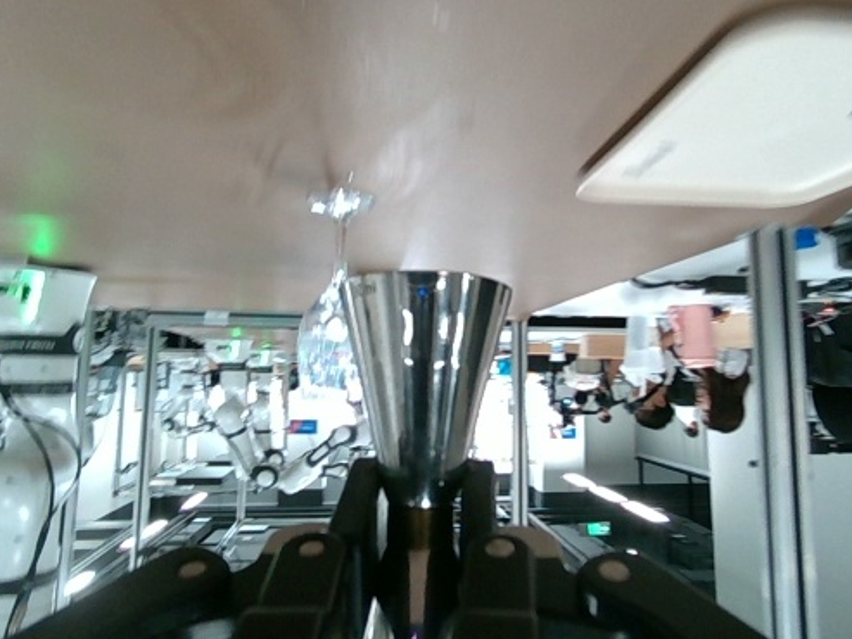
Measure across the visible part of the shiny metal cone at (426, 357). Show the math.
True size: about 4.9 cm
Edge pixels: (426, 272), (426, 506)
Apparent size = 506 - 272 = 234 px
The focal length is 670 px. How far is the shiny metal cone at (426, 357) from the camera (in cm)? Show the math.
Depth = focal length * true size / apparent size = 670 * 4.9 / 234 = 14.0 cm
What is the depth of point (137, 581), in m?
0.108
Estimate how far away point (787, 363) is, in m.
0.722
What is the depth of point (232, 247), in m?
0.928
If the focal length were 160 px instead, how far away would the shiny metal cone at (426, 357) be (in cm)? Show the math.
Depth = focal length * true size / apparent size = 160 * 4.9 / 234 = 3.4 cm
